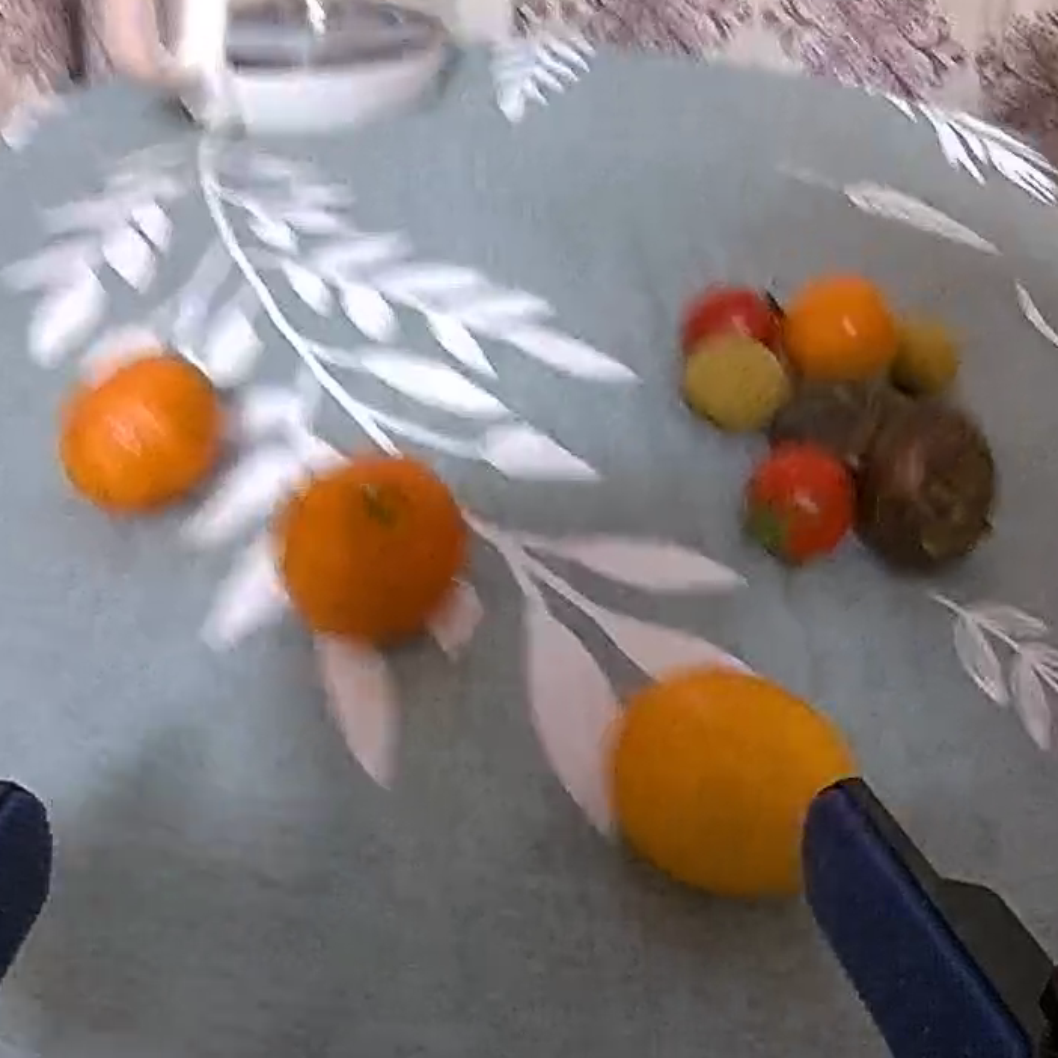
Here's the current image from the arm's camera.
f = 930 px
Prompt: Measuring distance in pixels from the image's bottom edge, which of the smooth orange at (841, 329) or the small orange at (371, 540) is closer?
Response: the small orange

Prompt: Does the small orange at (371, 540) sit sideways between the smooth orange at (841, 329) and the image's right edge?
Response: no

Prompt: Turn this picture upside down. Is the smooth orange at (841, 329) then on the right or left of the small orange at (371, 540)?
Response: left

